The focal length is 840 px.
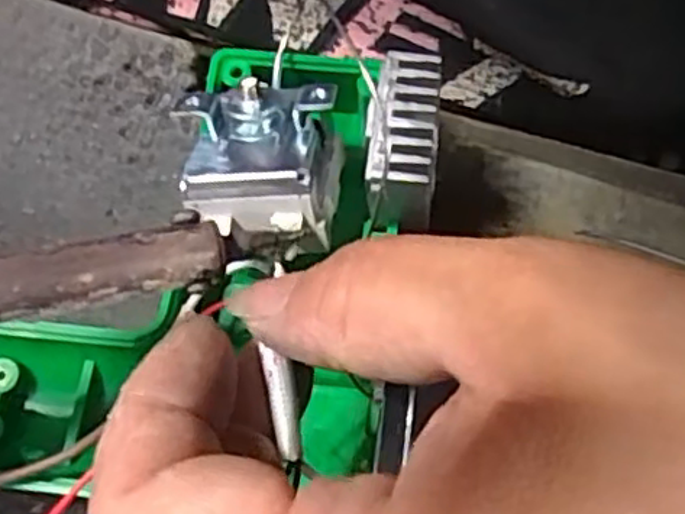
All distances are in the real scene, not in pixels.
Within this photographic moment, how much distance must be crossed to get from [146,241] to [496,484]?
83mm

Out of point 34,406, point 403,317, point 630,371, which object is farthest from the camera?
point 34,406

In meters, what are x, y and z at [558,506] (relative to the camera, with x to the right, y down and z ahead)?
(0.024, 0.028, 0.094)

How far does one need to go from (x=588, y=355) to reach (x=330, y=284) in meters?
0.045

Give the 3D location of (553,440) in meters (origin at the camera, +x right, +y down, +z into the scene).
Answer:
(0.025, 0.022, 0.099)

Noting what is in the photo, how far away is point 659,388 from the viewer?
9.9 centimetres

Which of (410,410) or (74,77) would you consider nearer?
(410,410)

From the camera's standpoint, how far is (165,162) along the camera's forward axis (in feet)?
0.740

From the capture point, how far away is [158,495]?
0.108m

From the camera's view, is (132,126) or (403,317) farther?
(132,126)

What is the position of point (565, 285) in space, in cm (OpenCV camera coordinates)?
(3.0, 0.4, 11.1)

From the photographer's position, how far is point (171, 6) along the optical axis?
0.751ft

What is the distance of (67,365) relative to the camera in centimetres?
18.9

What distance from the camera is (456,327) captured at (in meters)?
0.117

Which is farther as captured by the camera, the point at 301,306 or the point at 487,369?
the point at 301,306

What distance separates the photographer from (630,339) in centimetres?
10.3

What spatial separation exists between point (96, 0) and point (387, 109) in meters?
0.113

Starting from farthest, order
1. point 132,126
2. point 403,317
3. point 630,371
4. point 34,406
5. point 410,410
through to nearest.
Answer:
point 132,126
point 34,406
point 410,410
point 403,317
point 630,371

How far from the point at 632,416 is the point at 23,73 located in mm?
203

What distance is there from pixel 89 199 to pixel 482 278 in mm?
140

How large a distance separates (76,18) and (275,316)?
0.144 meters

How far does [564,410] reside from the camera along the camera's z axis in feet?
0.333

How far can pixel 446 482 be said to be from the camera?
0.326 feet
